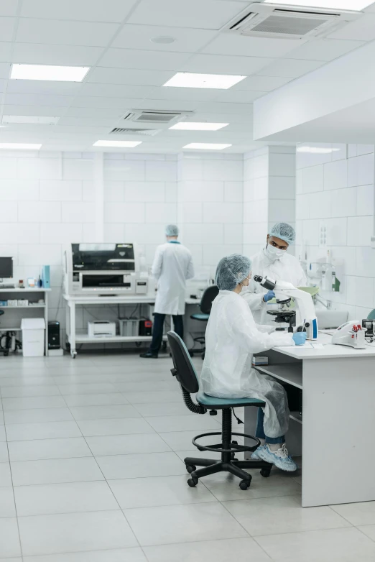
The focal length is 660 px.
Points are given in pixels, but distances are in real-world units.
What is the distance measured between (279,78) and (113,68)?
113cm

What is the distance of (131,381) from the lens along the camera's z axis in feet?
21.3

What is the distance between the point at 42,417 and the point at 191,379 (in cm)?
199

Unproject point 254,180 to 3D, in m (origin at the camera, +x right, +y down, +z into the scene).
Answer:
(0.84, -1.25, 8.20)

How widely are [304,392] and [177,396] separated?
2.68m

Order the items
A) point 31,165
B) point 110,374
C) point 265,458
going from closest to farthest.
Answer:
point 265,458 < point 110,374 < point 31,165

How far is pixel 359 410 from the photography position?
337 cm

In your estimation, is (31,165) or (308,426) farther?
(31,165)

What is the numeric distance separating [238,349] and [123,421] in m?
1.73

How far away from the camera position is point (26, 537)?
2934 mm

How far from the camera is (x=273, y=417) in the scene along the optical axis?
359cm

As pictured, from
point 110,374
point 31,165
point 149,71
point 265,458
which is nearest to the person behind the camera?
point 265,458

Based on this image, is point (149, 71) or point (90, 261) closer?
point (149, 71)

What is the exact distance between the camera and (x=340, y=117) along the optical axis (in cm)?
422

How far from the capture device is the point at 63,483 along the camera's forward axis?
3625 mm

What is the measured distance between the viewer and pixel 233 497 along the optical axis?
11.3 feet

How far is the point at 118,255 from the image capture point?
26.6 ft

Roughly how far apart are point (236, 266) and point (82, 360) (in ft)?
14.6

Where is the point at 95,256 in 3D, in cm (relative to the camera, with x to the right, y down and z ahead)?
(-111, -29, 800)

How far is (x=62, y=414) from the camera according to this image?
5.18 m

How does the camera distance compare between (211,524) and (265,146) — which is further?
(265,146)

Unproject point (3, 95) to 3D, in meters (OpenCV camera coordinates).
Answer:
(-1.43, -1.45, 5.13)

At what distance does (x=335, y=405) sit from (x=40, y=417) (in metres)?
2.60
